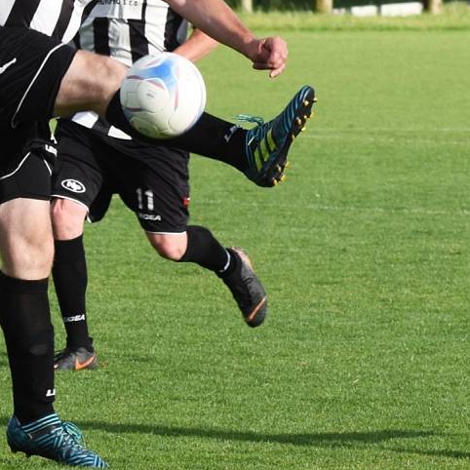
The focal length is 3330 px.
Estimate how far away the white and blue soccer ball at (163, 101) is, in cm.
1018.0
